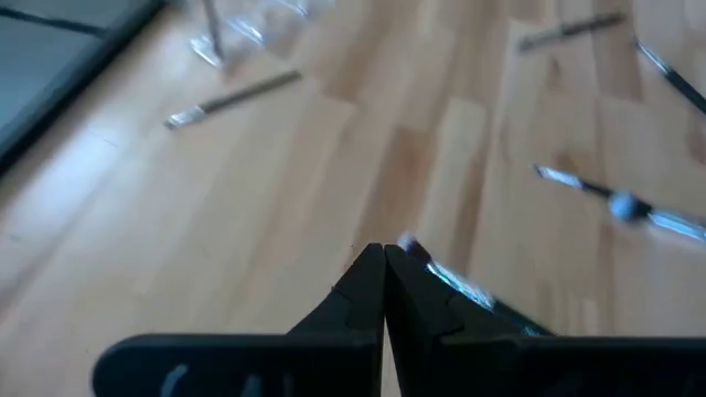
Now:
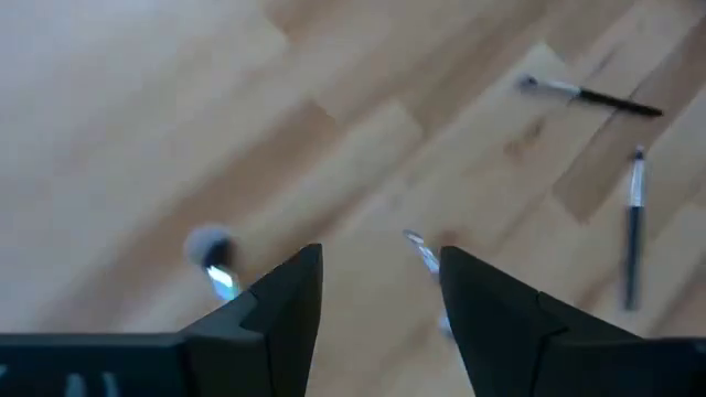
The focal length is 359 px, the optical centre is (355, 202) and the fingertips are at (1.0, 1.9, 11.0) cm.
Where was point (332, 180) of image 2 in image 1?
[453, 165]
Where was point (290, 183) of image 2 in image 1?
[427, 183]
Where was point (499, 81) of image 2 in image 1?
[506, 52]
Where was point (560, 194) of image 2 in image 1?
[609, 90]
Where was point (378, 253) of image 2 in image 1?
[526, 193]
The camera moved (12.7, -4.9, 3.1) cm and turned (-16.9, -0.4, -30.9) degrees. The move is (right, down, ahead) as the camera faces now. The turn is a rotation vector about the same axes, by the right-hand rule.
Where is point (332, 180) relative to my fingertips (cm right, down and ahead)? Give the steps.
Match in image 1: (453, 165)
Lens distortion: small
Corrected for the turn = (453, 165) rotated by (16.9, 0.4, 30.9) degrees = (495, 118)
Shift in x = 495 − 332 = 163 px
Pixels from centre = 495 − 355 = 140 px
Depth = (focal length × move right − pixels from centre × move ahead) / shift = (359 × 12.7 − 140 × 3.1) / 163 = (4559.3 − 434) / 163 = 4125.3 / 163 = 25.3 cm
Right of the camera = (x − centre x) × depth / focal length = (332 − 355) × 25.3 / 359 = -1.6 cm
Down from the camera = (y − centre y) × depth / focal length = (180 − 202) × 25.3 / 359 = -1.6 cm
Offset = (right, down, depth) − fingertips = (-1.6, -1.6, 25.3) − (1.0, 1.9, 11.0) = (-2.6, -3.5, 14.3) cm
If I closed now, would that point be between the fingertips? no
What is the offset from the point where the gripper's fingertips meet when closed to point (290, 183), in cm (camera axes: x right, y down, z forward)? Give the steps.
Match in image 1: (427, 183)
Lens distortion: small
Corrected for the turn = (427, 183) rotated by (16.9, 0.4, 30.9) degrees = (461, 121)
Shift in x = 461 − 290 = 171 px
Pixels from centre = 461 − 355 = 106 px
Depth = (focal length × move right − pixels from centre × move ahead) / shift = (359 × 12.7 − 106 × 3.1) / 171 = (4559.3 − 328.6) / 171 = 4230.7 / 171 = 24.7 cm
Right of the camera = (x − centre x) × depth / focal length = (290 − 355) × 24.7 / 359 = -4.5 cm
Down from the camera = (y − centre y) × depth / focal length = (183 − 202) × 24.7 / 359 = -1.3 cm
Offset = (right, down, depth) − fingertips = (-4.5, -1.3, 24.7) − (1.0, 1.9, 11.0) = (-5.5, -3.2, 13.7) cm
If I closed now, would that point be between the fingertips? no
